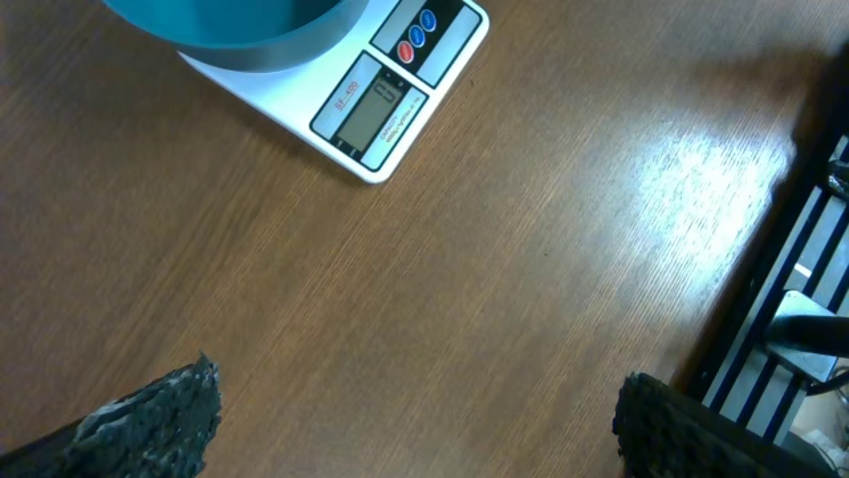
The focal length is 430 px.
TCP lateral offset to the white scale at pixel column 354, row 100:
left 5 cm
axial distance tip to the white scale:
24 cm
